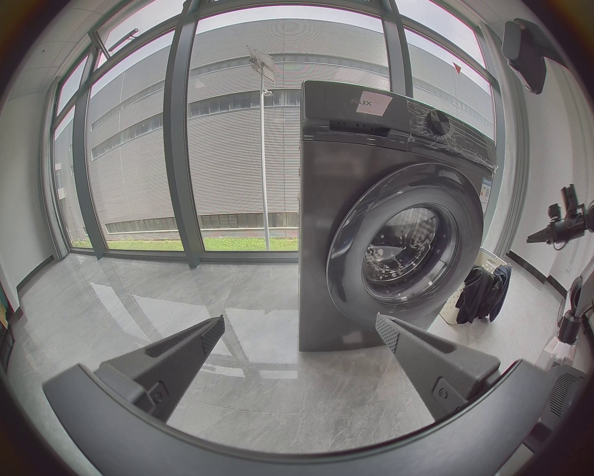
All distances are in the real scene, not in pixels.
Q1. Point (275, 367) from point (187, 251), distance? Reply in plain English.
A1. Point (275, 367) and point (187, 251) sit about 0.993 meters from each other.

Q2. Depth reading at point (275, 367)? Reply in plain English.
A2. The camera sees point (275, 367) at a depth of 0.516 meters.

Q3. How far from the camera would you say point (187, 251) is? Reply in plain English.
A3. Judging by eye, point (187, 251) is 1.057 meters from the camera.

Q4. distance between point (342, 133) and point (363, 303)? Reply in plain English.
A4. The segment joining point (342, 133) and point (363, 303) has a length of 0.421 meters.

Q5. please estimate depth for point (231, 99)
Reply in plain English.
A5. The distance from the camera to point (231, 99) comes out to 0.785 meters.

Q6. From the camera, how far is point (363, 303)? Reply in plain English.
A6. The distance from the camera to point (363, 303) is 0.412 meters.

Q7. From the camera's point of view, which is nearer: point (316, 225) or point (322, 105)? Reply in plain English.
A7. The nearer to the camera, of point (316, 225) and point (322, 105), is point (322, 105).

